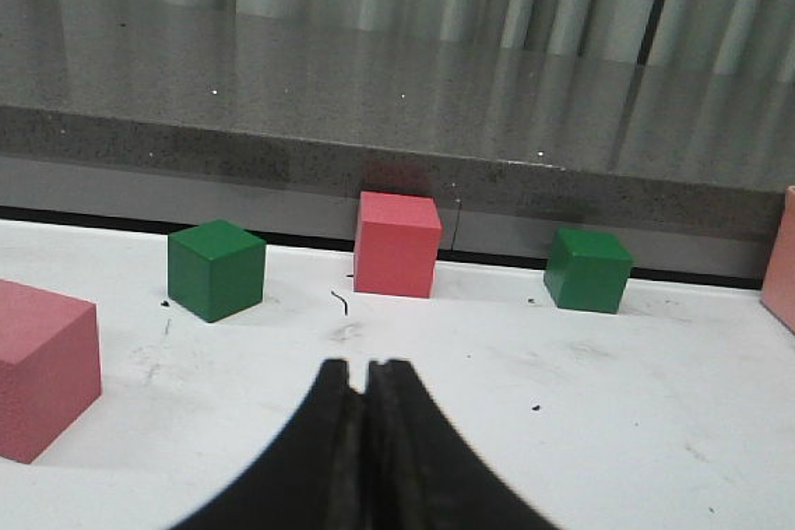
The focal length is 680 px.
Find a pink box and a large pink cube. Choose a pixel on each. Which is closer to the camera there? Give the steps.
Pink box: pixel (790, 294), depth ≈ 55.6 cm
Large pink cube: pixel (14, 350), depth ≈ 31.9 cm
Comparison: 31.9 < 55.6
Closer: large pink cube
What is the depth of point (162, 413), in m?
0.379
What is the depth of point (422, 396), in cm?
10.2
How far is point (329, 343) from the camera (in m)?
0.461
